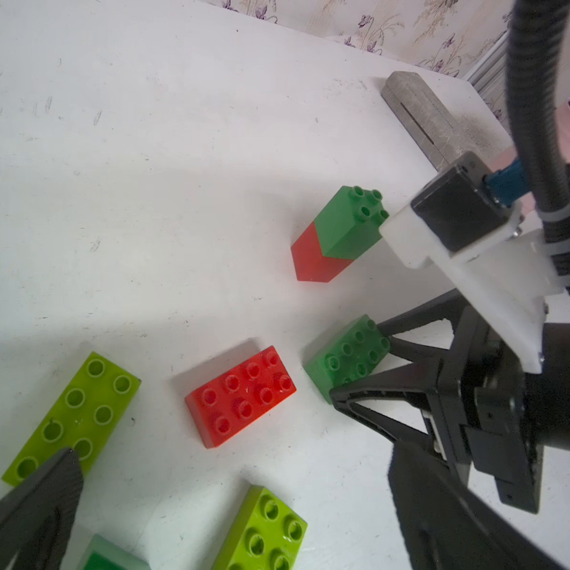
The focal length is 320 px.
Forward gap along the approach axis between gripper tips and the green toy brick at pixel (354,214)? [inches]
5.8

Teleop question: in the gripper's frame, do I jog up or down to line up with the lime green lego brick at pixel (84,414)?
down

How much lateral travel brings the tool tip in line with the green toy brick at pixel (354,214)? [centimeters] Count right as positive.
+7.7

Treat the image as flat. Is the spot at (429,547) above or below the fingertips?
Below

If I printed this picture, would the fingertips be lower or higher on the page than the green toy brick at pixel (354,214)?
Lower

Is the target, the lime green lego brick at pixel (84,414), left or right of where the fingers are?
left

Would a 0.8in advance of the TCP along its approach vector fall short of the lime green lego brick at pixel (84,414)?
Yes

